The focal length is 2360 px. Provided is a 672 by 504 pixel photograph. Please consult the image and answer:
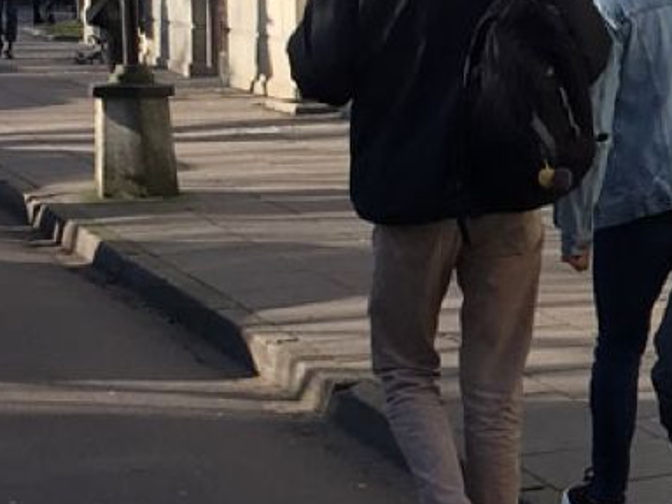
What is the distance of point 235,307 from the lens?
33.5ft

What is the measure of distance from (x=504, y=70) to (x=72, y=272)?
690 cm

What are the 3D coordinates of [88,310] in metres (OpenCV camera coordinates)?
(-1.15, 0.27, 10.94)

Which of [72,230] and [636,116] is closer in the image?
[636,116]

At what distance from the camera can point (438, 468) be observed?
19.3 ft

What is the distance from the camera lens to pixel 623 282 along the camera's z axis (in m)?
6.29

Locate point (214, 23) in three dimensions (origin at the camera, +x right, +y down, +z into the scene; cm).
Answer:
(-123, -231, 2388)

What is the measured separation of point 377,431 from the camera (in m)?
8.07

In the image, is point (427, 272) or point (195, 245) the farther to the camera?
point (195, 245)

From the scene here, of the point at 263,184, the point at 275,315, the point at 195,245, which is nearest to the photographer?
the point at 275,315

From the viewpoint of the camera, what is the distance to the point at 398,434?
5964mm

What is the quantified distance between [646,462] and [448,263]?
1660 mm

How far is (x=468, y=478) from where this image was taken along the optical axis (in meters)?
6.01

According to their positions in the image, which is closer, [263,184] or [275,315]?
[275,315]

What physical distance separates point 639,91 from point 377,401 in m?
2.29

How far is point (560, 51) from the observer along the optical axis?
5.63m

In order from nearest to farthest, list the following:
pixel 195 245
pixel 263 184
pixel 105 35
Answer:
pixel 195 245 < pixel 263 184 < pixel 105 35

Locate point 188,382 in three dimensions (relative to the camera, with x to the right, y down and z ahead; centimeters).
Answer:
(-58, 51, 928)

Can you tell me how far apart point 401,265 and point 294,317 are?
413 cm

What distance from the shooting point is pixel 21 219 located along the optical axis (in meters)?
14.4

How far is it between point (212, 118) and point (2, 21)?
958 centimetres

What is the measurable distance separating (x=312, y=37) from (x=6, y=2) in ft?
74.0

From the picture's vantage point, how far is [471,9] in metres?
5.71
